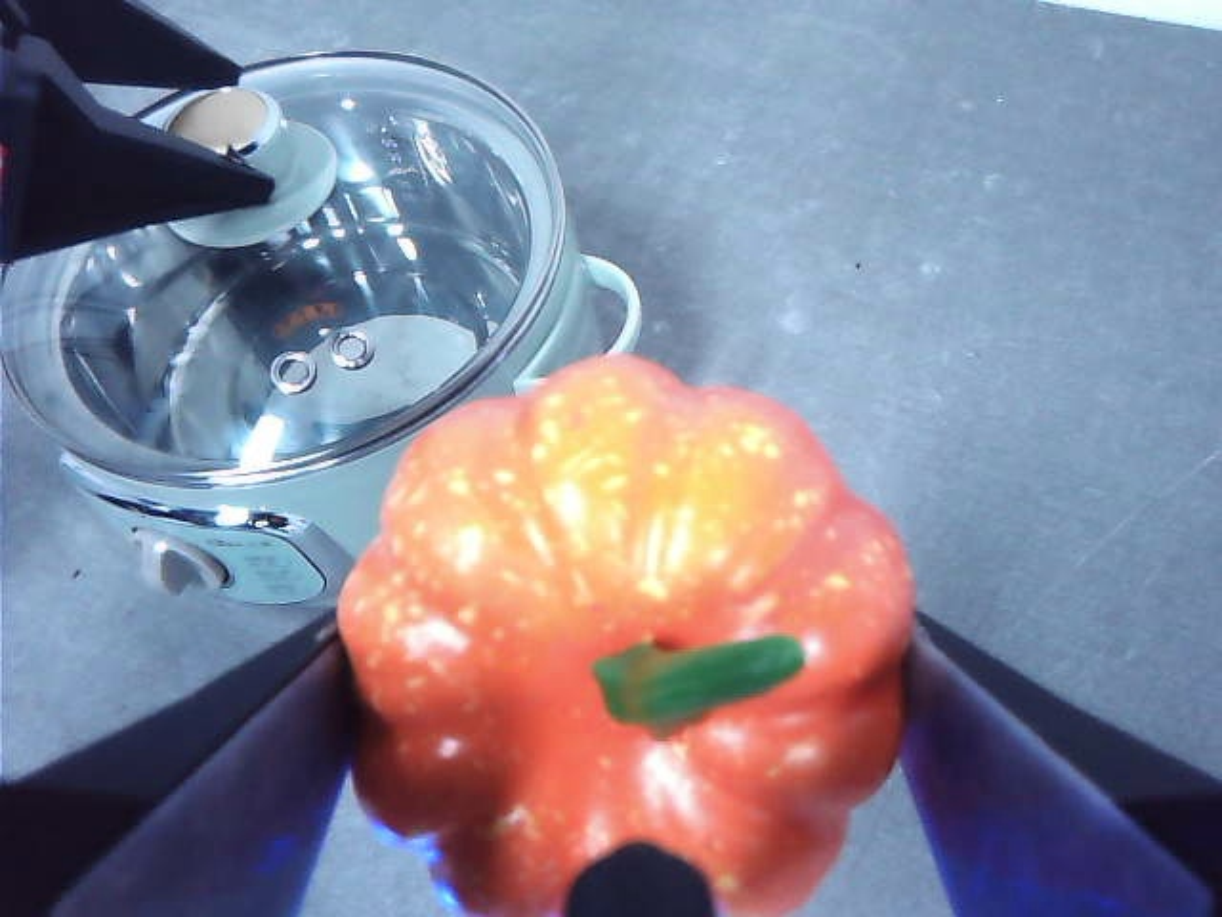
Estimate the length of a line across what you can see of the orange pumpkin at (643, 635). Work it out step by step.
Real span ~ 6.7 cm
Opposite edges: (342, 638), (909, 633)
Span in the image = sqrt((909 - 342)**2 + (638 - 633)**2) = 567 px
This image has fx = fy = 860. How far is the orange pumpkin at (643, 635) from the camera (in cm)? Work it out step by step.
Distance = focal length * real span / span in the image = 860 * 6.7 / 567 = 10.2 cm
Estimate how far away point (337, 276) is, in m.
0.472
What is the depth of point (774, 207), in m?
0.544
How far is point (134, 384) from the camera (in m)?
0.418
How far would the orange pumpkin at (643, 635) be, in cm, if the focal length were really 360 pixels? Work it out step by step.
Distance = focal length * real span / span in the image = 360 * 6.7 / 567 = 4.3 cm
